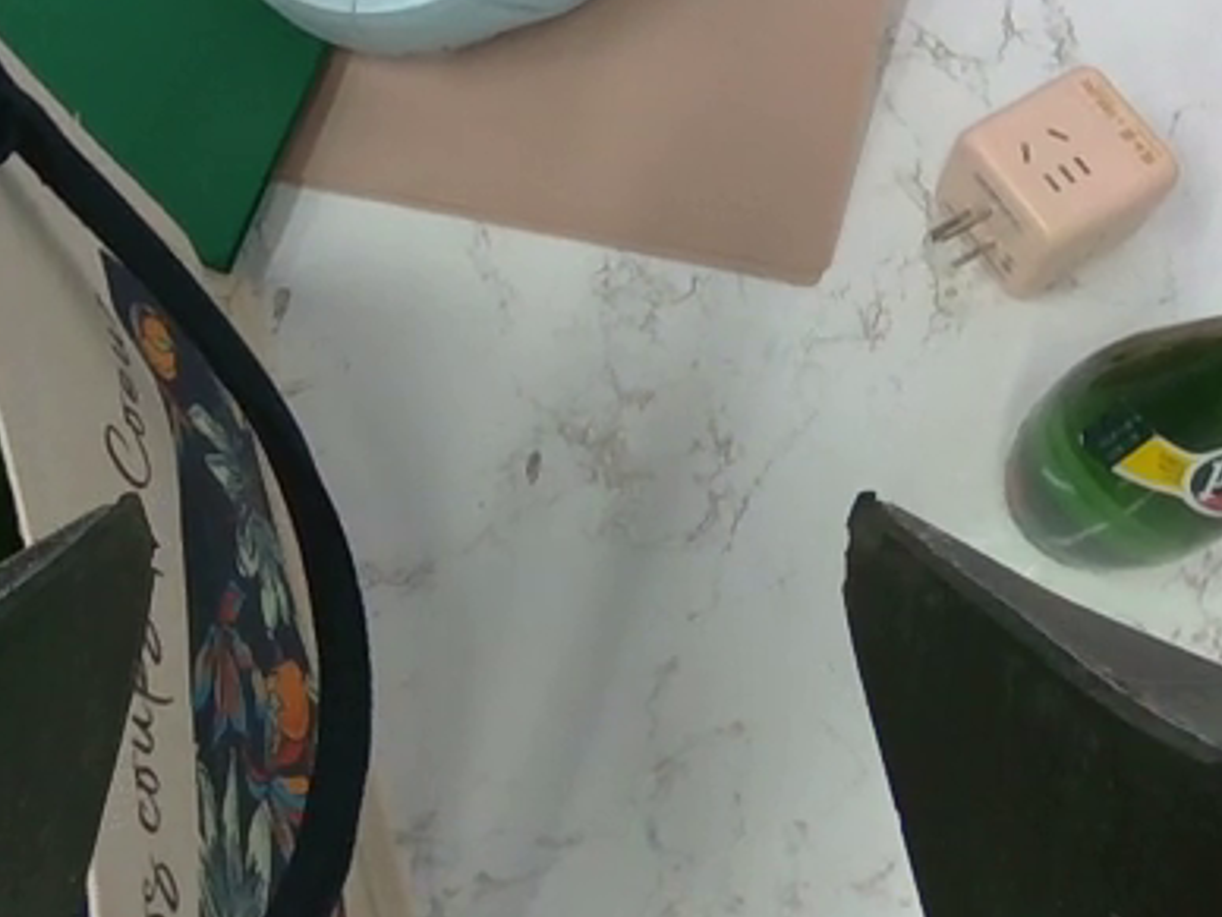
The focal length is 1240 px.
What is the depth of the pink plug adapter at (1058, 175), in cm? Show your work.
Real size ≈ 7.6 cm
Endpoints: (959, 241), (1140, 121)
Size in pixels = √((1140 - 959)² + (241 - 121)²) = 217 px
Distance from the camera = focal length · real size / size in pixels = 1240 · 7.6 / 217 = 43.4 cm
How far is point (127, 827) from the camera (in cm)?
22.5
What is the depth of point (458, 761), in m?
0.448
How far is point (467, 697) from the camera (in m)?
0.455
